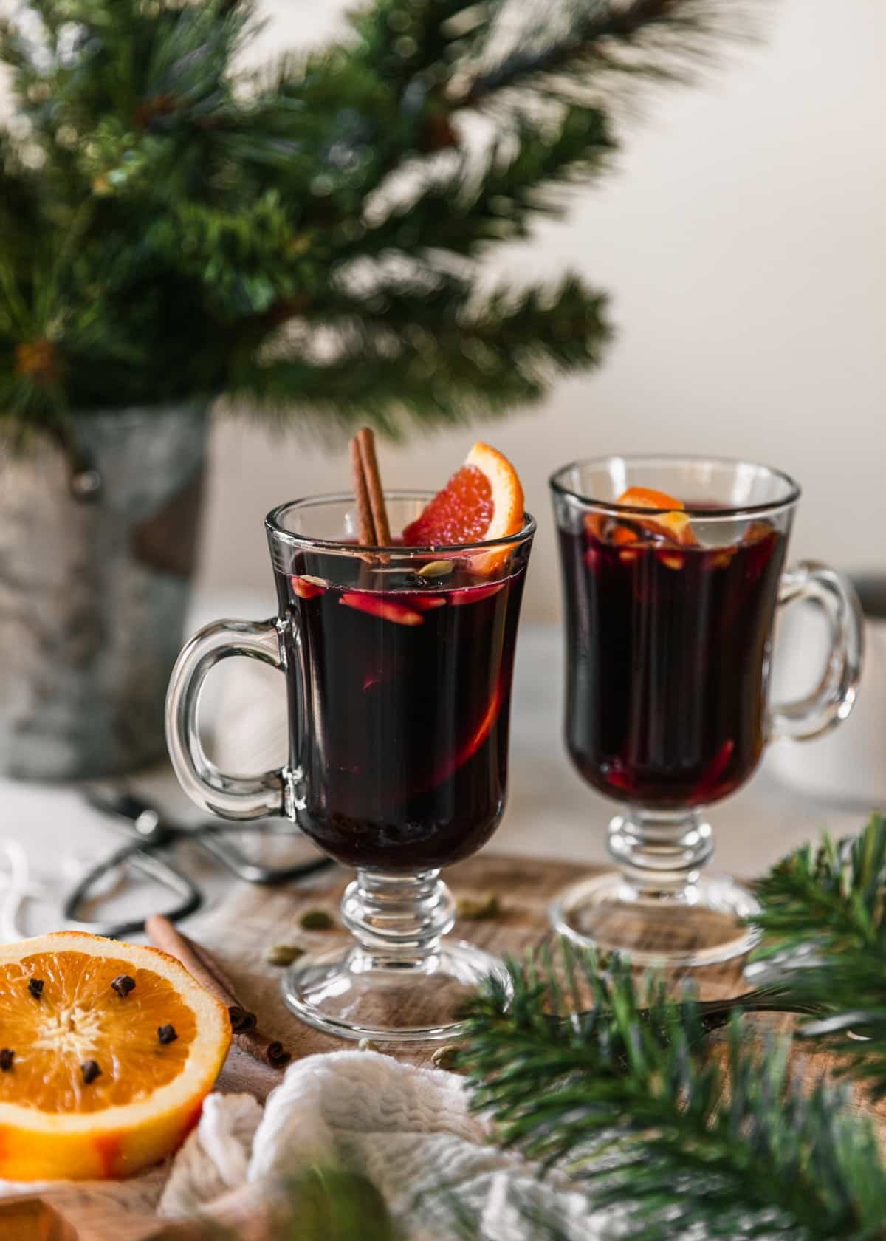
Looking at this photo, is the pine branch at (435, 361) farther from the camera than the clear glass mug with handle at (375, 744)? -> Yes.
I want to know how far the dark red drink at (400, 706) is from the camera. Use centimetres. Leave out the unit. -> 57.2
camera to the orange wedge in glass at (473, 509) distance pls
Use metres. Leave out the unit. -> 0.591
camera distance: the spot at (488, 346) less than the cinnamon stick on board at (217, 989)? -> No.
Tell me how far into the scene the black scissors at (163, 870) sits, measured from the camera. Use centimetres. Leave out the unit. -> 70.7
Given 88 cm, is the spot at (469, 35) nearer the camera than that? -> Yes.
